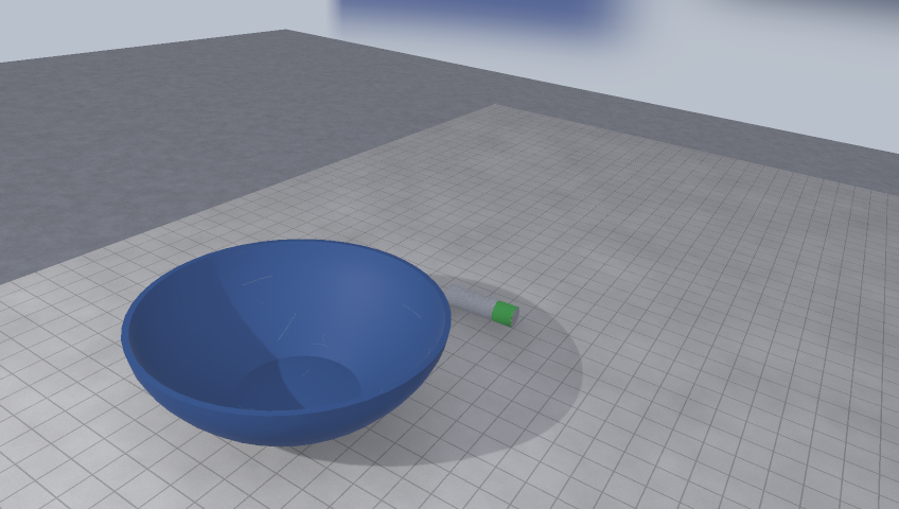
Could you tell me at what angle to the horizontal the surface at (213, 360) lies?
41°.
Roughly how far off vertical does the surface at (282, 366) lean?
90°.
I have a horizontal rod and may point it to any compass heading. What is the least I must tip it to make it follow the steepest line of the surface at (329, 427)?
65°.
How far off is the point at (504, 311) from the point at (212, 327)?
17.9cm.
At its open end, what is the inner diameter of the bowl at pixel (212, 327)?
15.1cm.
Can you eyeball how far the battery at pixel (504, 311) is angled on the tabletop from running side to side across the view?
30°.
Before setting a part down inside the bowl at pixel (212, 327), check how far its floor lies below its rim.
5.4cm.
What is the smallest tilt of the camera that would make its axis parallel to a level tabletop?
27°.
